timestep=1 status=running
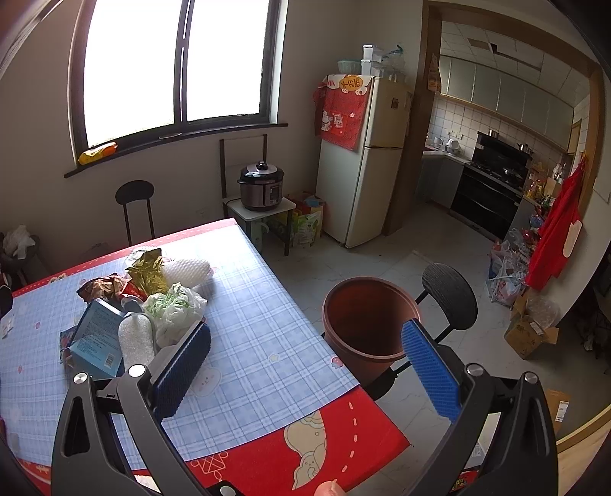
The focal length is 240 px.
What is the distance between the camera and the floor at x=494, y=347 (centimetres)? Roughly 117.7 cm.
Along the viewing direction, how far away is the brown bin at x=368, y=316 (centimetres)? Roughly 68.8 cm.
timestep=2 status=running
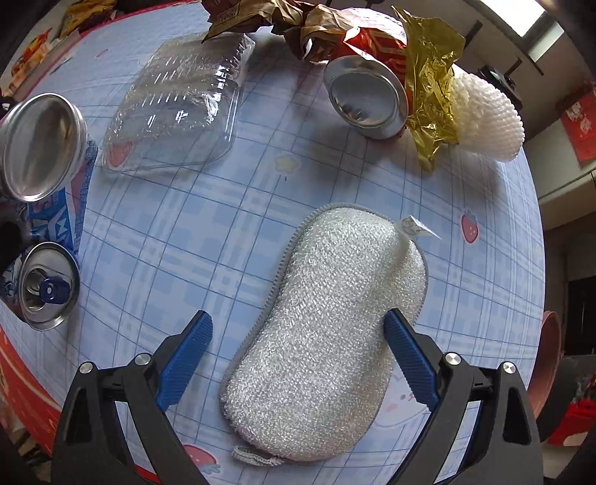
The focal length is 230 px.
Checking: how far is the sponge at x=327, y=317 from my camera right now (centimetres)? Roughly 11.5 cm.
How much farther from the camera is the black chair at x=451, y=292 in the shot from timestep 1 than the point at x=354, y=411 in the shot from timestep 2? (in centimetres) 48.5 cm.
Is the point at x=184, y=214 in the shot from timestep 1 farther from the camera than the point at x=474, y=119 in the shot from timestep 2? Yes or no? Yes.
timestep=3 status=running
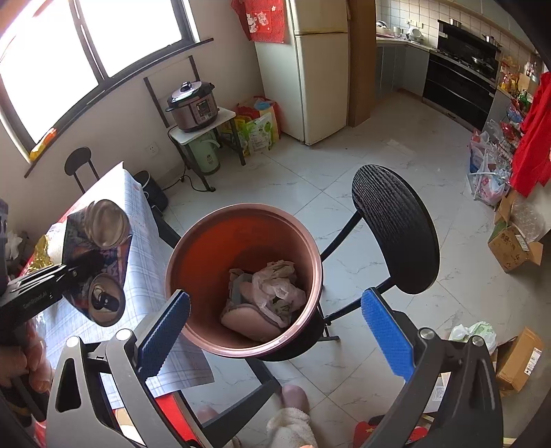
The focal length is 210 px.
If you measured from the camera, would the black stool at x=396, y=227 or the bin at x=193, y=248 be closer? The black stool.
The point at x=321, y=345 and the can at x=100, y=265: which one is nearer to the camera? The can at x=100, y=265.
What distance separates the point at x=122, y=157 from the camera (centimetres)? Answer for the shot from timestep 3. Roughly 115.3 cm.
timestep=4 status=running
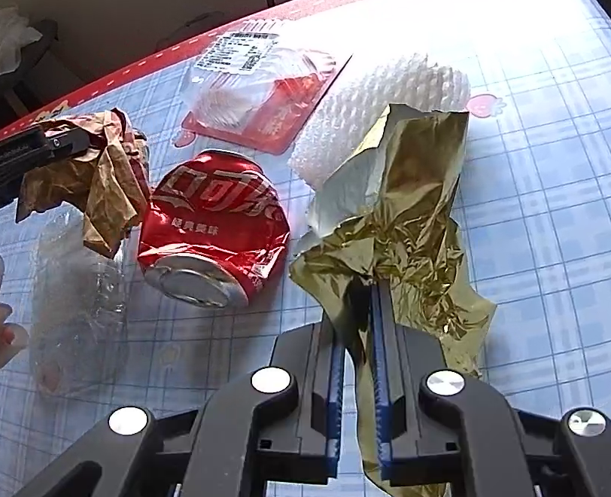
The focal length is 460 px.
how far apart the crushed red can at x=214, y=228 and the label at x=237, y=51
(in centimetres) Roughly 17.3 cm.
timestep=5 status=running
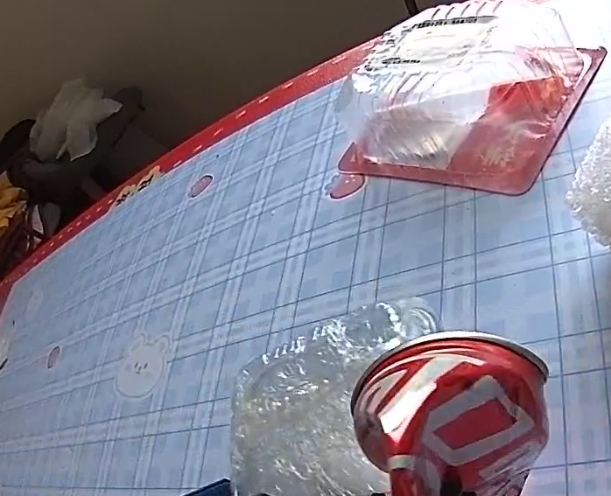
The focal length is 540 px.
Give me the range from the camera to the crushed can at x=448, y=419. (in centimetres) Roughly 9.3 cm.
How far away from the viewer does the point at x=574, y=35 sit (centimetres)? Roughly 28.9 cm.
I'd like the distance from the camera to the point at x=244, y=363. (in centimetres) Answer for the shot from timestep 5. Roughly 29.2 cm.
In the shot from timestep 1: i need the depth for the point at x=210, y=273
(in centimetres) Roughly 52.4 cm.
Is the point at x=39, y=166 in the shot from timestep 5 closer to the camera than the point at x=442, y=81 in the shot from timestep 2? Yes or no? No.
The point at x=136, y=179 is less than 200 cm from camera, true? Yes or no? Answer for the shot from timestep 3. Yes.
